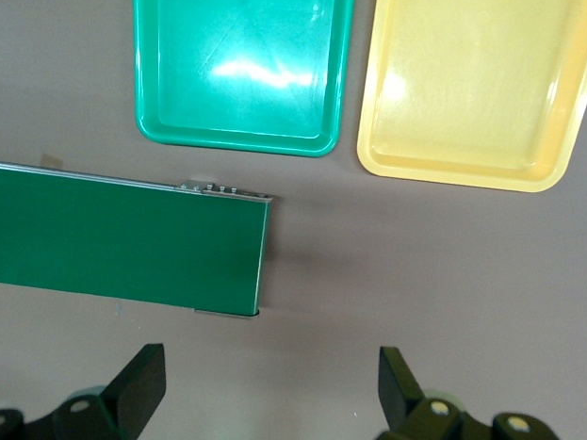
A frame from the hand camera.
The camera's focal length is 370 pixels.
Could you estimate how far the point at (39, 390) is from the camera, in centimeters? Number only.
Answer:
59.6
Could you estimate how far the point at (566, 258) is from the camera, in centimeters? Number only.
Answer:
50.3
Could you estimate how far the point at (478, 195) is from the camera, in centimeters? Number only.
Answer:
48.5
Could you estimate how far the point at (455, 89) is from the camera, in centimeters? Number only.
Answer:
45.1
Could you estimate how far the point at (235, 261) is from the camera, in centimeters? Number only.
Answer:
44.8
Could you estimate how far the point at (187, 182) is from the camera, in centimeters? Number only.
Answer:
48.6
